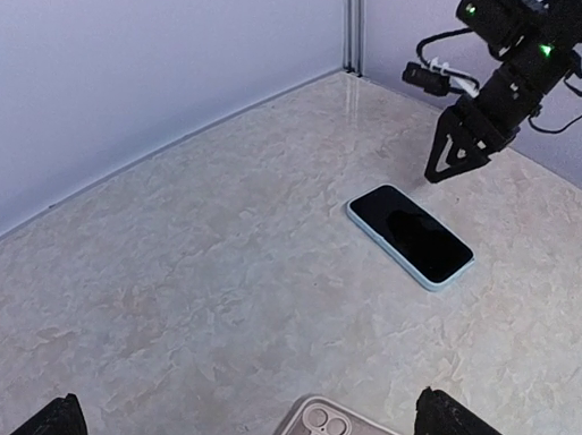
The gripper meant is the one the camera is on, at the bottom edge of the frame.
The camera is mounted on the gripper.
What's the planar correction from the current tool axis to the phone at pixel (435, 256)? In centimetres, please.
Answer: right: 19.9; down: 11.2
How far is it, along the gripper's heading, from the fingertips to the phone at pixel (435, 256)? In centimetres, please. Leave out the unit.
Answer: 26.6
